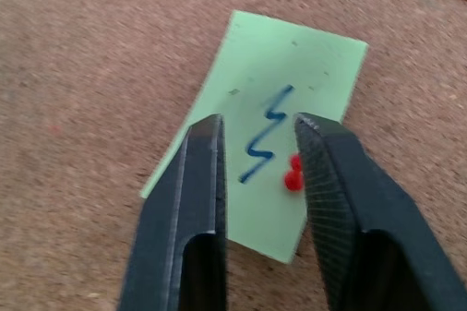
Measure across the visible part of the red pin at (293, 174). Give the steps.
Real span ≈ 1.2 cm
Opposite edges: (293, 156), (293, 191)
Apparent span = 191 − 156 = 35 px
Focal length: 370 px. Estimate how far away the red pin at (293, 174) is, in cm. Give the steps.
Depth = focal length × real span ÷ apparent span = 370 × 1.2 ÷ 35 = 12.7 cm
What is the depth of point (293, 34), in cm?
15.1
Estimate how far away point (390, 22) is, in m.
0.15
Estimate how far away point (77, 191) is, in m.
0.12
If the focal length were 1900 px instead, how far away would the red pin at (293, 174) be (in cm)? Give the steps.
Depth = focal length × real span ÷ apparent span = 1900 × 1.2 ÷ 35 = 65.1 cm
